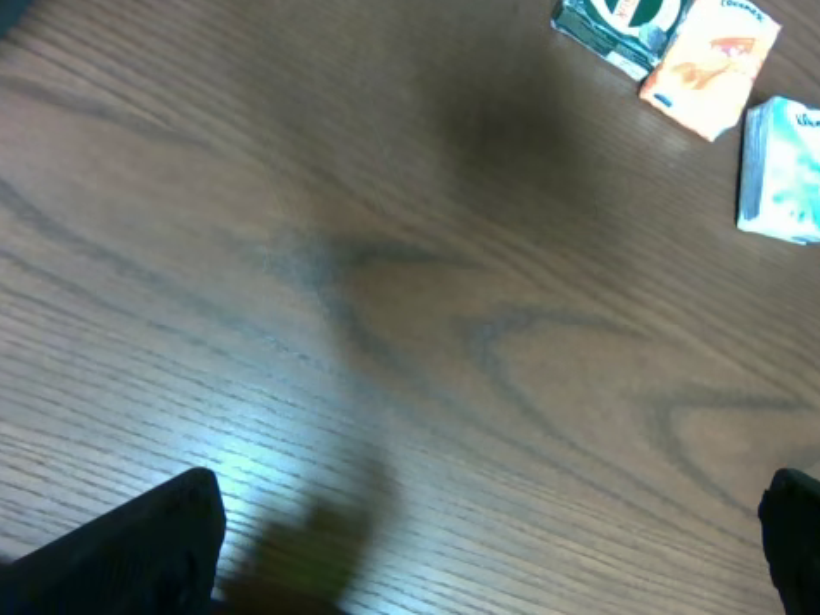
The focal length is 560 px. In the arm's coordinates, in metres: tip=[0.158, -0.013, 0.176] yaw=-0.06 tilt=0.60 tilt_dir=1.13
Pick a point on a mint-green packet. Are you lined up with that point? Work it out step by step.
Mint-green packet: pixel (618, 21)
Spot straight below the gripper: (390, 408)
Gap right in the image ≈ 0.108 m
Gap up in the image ≈ 0.200 m
Image right, in the arm's axes = (cos(yaw), sin(yaw)) = (cos(-0.06), sin(-0.06)) = (0.998, -0.060)
Image up, in the arm's axes = (-sin(yaw), cos(yaw)) = (0.060, 0.998)
Move = gap right * image right + gap up * image up = 0.108 * (0.998, -0.060) + 0.200 * (0.060, 0.998) = (0.120, 0.193) m
Target = tip + move = (0.158, -0.013) + (0.120, 0.193) = (0.278, 0.180) m
Length of the move = sqrt(0.120^2 + 0.193^2) = 0.227 m
Lined up (within 0.02 m)? 0.227 >= 0.02, so no
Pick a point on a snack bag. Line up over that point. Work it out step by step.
Snack bag: pixel (700, 82)
Spot straight below the gripper: (390, 408)
Gap right in the image ≈ 0.157 m
Gap up in the image ≈ 0.175 m
Image right, in the arm's axes = (cos(yaw), sin(yaw)) = (cos(-0.06), sin(-0.06)) = (0.998, -0.060)
Image up, in the arm's axes = (-sin(yaw), cos(yaw)) = (0.060, 0.998)
Move = gap right * image right + gap up * image up = 0.157 * (0.998, -0.060) + 0.175 * (0.060, 0.998) = (0.167, 0.165) m
Target = tip + move = (0.158, -0.013) + (0.167, 0.165) = (0.325, 0.152) m
Length of the move = sqrt(0.167^2 + 0.165^2) = 0.235 m
Lined up already (within 0.02 m)? 0.235 >= 0.02, so no
